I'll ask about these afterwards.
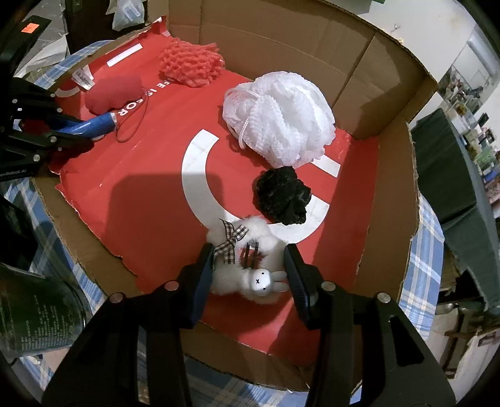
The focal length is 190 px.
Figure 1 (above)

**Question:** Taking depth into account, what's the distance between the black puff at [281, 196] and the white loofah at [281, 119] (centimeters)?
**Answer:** It comes to 5.5 cm.

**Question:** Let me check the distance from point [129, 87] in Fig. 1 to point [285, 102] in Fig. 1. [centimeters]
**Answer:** 17.6 cm or so.

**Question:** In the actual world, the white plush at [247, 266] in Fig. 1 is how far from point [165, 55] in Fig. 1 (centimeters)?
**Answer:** I'd say 23.6 cm.

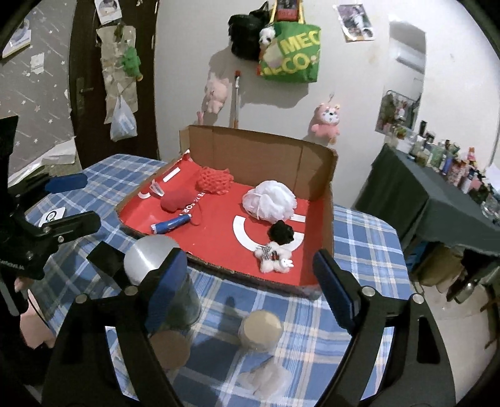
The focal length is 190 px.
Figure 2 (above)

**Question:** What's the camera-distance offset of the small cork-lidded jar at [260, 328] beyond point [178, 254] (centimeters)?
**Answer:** by 4.5 cm

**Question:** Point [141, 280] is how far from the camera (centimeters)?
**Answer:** Roughly 12.7 cm.

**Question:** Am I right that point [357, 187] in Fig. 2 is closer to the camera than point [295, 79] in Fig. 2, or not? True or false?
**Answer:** False

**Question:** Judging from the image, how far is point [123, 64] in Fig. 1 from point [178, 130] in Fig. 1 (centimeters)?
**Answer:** Roughly 15.6 cm in a straight line.

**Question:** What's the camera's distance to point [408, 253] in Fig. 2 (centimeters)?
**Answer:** Somewhere near 65.4 cm.

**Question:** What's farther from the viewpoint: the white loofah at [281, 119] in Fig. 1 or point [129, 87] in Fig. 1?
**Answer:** Point [129, 87] in Fig. 1, it's more distant.

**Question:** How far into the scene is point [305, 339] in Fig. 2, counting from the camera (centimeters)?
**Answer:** About 19.5 cm.

